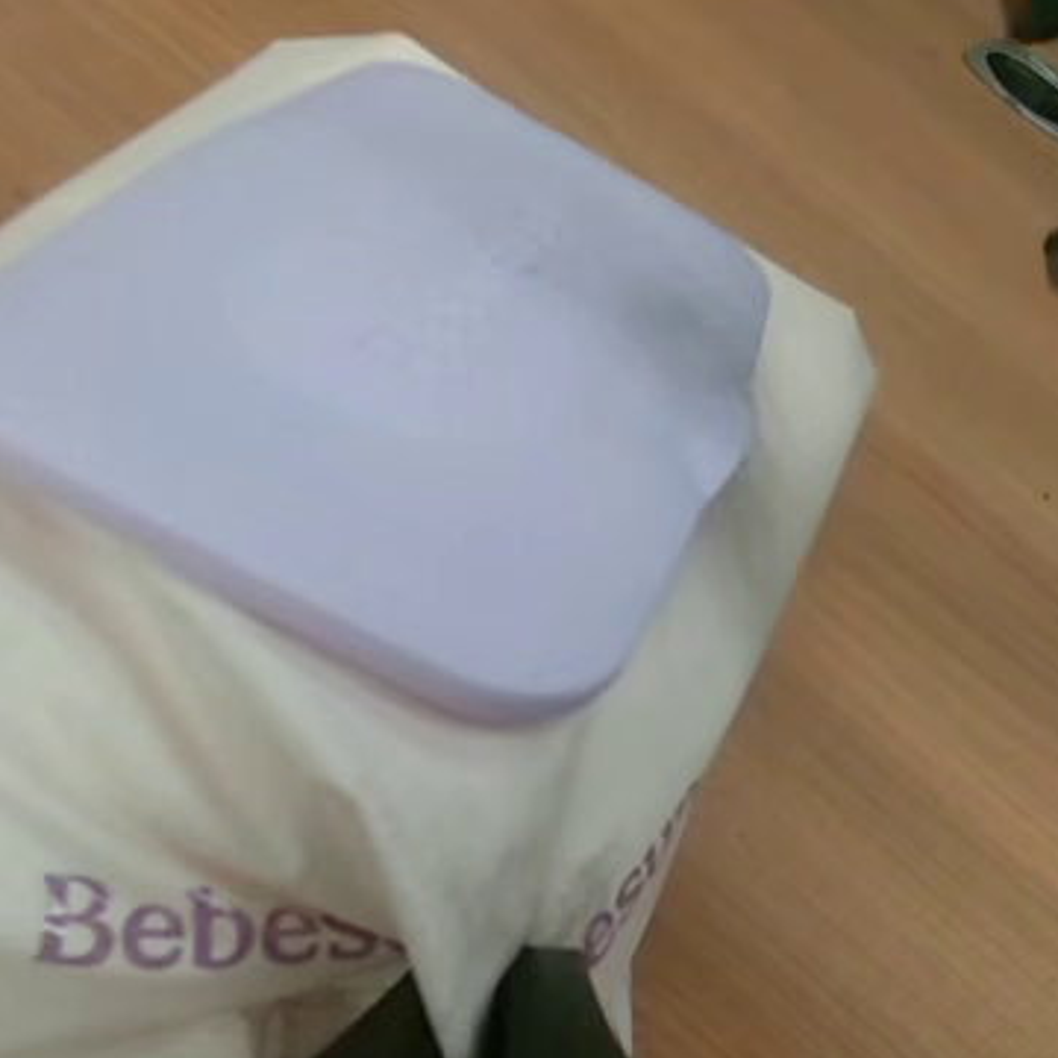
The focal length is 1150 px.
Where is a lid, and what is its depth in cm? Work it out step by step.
Position in the image: (360, 374)
Edge pixels: (106, 202), (688, 534)
Size in pixels = √((688 − 106)² + (534 − 202)²) = 670 px
Real size ≈ 7.5 cm
Depth = focal length × real size ÷ size in pixels = 1150 × 7.5 ÷ 670 = 12.9 cm
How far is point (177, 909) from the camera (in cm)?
11.8
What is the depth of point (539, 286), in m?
0.147
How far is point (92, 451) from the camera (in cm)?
10.7
